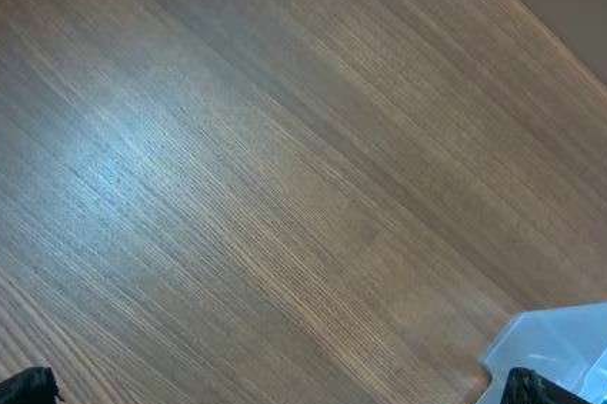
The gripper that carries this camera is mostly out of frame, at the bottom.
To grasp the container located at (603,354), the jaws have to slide right.
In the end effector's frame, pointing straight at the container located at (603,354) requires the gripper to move down.
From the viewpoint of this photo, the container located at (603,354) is 10in away.
